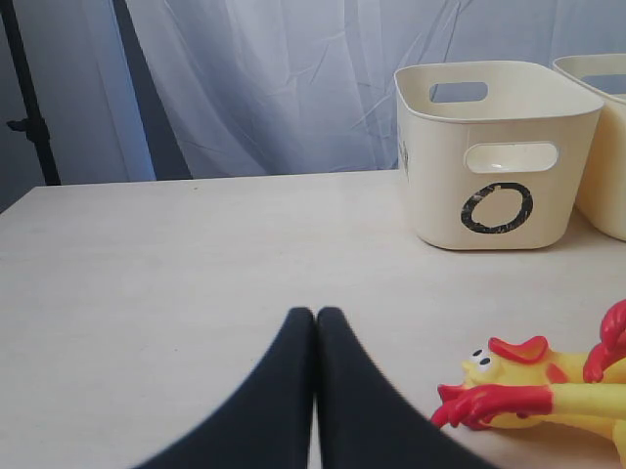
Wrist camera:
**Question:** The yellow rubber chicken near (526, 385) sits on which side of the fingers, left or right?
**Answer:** Right

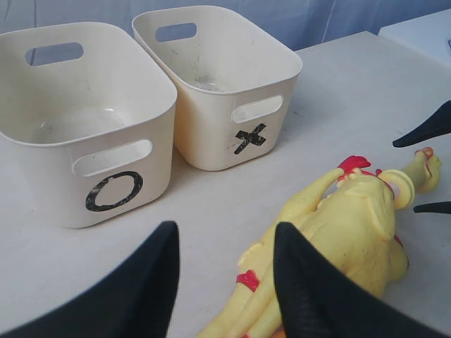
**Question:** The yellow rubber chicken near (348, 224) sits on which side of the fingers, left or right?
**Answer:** Right

